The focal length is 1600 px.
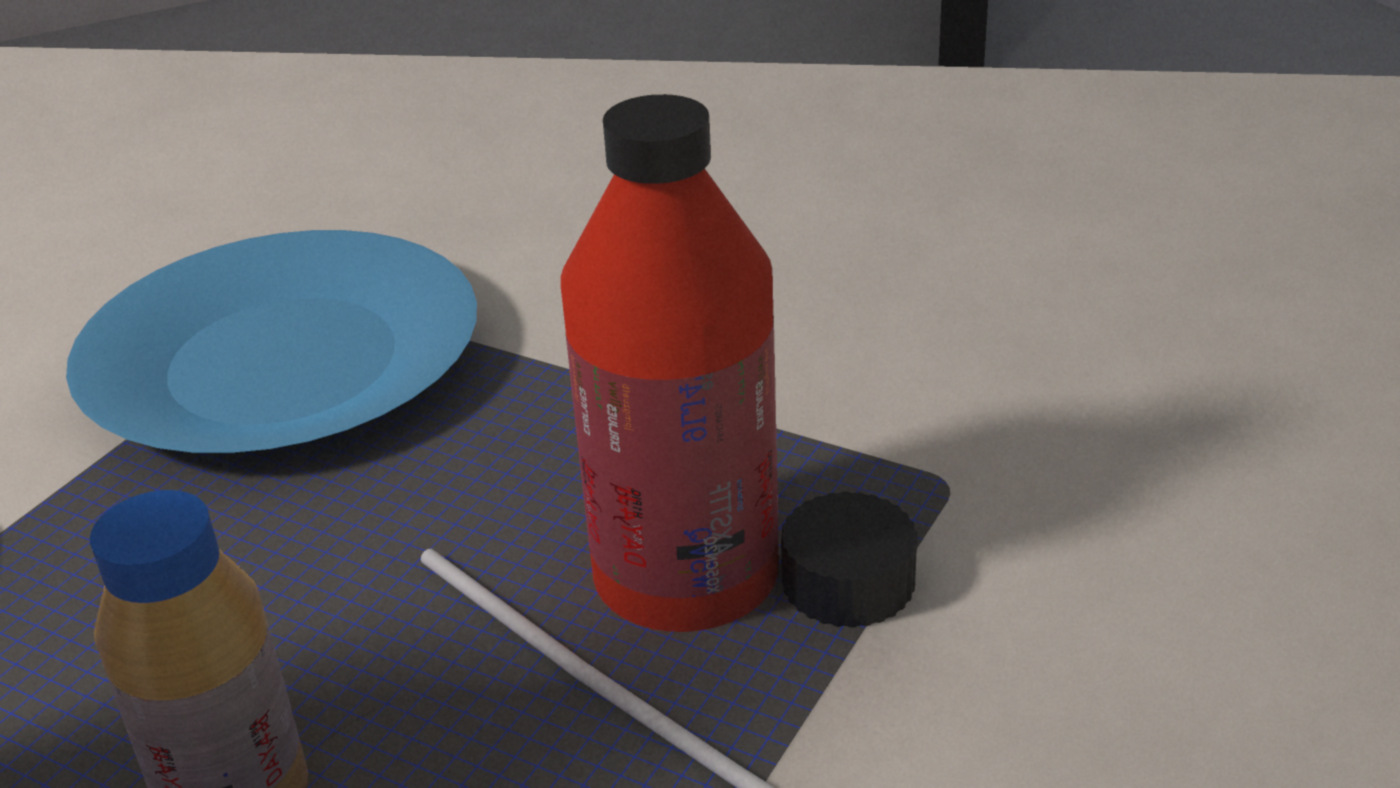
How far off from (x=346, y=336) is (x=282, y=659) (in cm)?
18.5

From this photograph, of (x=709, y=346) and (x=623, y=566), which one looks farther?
(x=623, y=566)

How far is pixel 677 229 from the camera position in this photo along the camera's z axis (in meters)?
0.449

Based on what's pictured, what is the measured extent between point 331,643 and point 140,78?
1.643 ft

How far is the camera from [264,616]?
0.439m

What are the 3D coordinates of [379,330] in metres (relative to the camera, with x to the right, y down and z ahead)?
(-0.134, -0.027, 0.668)

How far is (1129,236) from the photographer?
28.01 inches

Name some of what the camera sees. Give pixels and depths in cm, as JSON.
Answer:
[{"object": "plate", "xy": [271, 341], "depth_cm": 66.4}]

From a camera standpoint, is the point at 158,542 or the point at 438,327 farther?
the point at 438,327

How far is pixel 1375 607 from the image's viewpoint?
20.24 inches

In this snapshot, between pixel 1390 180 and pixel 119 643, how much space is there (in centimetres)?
59.7

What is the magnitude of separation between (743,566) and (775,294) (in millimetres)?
200

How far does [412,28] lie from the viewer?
315.2 centimetres

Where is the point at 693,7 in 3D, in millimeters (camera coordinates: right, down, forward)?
(-13, -768, 3175)

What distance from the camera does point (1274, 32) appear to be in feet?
9.682

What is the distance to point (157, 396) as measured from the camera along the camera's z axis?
63.0 centimetres

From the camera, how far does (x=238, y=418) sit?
0.620m

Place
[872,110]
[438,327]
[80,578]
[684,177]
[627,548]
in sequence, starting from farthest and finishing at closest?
1. [872,110]
2. [438,327]
3. [80,578]
4. [627,548]
5. [684,177]
